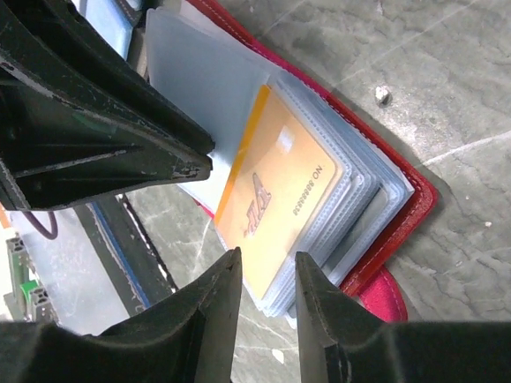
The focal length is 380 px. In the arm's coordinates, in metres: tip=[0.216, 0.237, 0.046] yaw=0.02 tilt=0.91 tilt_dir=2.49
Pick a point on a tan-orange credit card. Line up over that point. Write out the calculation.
Tan-orange credit card: at (283, 171)
Going straight down, the gripper lands at: (325, 232)
Gap right in the image ≈ -0.006 m
Gap up in the image ≈ 0.030 m
Image right, in the arm's axes = (cos(yaw), sin(yaw)) = (cos(0.02), sin(0.02)) = (1.000, 0.020)
Image up, in the arm's axes = (-sin(yaw), cos(yaw)) = (-0.020, 1.000)
Move = gap right × image right + gap up × image up = -0.006 × (1.000, 0.020) + 0.030 × (-0.020, 1.000) = (-0.007, 0.030) m
Goal = tip + move = (0.216, 0.237) + (-0.007, 0.030) = (0.209, 0.267) m
Length of the move = √((-0.007)² + 0.030²) = 0.031 m
Lined up before the move (within 0.02 m)? 0.031 ≥ 0.02, so no
